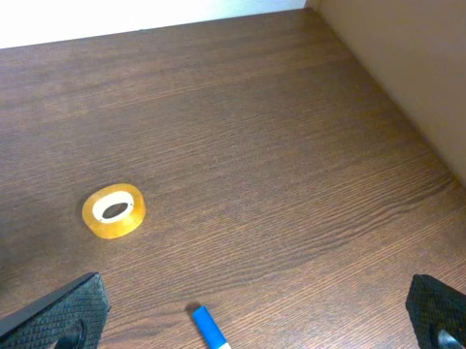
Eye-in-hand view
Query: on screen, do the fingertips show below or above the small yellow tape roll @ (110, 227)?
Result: Below.
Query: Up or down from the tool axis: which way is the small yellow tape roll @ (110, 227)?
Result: Down.
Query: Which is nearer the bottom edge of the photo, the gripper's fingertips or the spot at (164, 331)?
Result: The spot at (164, 331).
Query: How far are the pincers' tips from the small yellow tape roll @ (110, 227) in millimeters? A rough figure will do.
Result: 262 mm.
